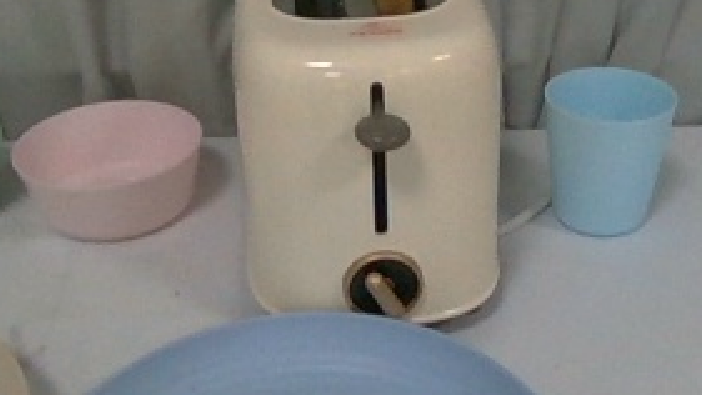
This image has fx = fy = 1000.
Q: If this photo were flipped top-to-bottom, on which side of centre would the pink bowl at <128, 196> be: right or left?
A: left
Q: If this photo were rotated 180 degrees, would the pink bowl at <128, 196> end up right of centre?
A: yes
